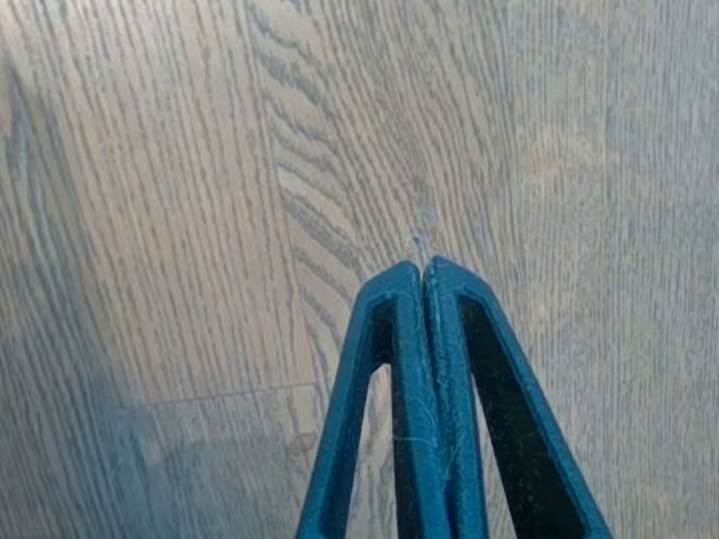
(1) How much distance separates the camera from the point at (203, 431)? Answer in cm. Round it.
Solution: About 52 cm.
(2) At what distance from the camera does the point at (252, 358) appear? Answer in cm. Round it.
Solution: About 50 cm.
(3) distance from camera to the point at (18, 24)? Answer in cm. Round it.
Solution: About 43 cm.
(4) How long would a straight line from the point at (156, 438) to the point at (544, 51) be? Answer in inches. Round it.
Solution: About 12 in.
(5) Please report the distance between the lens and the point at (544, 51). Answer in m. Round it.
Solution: About 0.43 m.
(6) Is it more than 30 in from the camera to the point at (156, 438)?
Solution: No.
